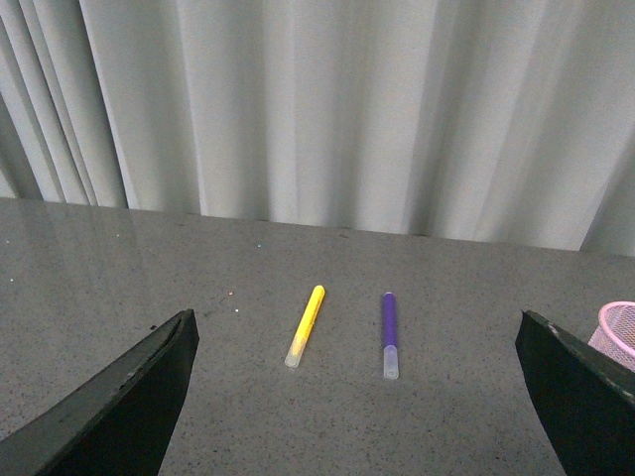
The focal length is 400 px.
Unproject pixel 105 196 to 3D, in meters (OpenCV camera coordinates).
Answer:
(-0.383, -0.085, 0.710)

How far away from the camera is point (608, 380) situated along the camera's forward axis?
7.3 cm

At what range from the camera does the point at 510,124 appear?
567 millimetres

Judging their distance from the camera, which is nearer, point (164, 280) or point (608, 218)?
point (164, 280)

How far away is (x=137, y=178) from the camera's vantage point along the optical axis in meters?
0.68

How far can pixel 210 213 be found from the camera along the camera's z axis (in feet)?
2.33

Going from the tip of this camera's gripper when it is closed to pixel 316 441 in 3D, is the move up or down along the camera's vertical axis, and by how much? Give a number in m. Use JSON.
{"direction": "down", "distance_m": 0.158}

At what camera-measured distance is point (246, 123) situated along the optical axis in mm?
632

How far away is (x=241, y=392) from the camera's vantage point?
39.9cm

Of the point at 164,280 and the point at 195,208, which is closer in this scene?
the point at 164,280

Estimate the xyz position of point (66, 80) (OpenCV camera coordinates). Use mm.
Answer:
(-374, -244, 585)

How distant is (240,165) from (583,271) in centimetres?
57.7

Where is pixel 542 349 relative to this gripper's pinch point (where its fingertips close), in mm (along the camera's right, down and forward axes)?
(42, 3, -12)

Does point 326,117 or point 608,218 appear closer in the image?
point 326,117

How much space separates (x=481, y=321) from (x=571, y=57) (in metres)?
0.38

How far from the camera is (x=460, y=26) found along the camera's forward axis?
531 millimetres

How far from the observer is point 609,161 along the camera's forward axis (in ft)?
1.90

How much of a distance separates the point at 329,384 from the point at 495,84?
457 mm

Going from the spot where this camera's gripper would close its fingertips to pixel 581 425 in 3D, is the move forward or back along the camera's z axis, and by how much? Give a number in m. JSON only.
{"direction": "back", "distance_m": 0.023}

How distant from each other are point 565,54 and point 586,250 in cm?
33.3

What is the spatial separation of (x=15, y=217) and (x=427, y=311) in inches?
27.67

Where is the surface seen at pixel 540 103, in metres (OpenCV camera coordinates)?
(0.323, -0.204, 0.569)

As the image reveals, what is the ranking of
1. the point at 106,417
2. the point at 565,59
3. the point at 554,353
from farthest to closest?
the point at 565,59, the point at 554,353, the point at 106,417

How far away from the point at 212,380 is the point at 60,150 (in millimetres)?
512

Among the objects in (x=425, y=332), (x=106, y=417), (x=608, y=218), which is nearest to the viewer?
(x=106, y=417)

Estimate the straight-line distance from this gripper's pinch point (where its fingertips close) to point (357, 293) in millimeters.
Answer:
447

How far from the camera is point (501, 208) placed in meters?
0.66
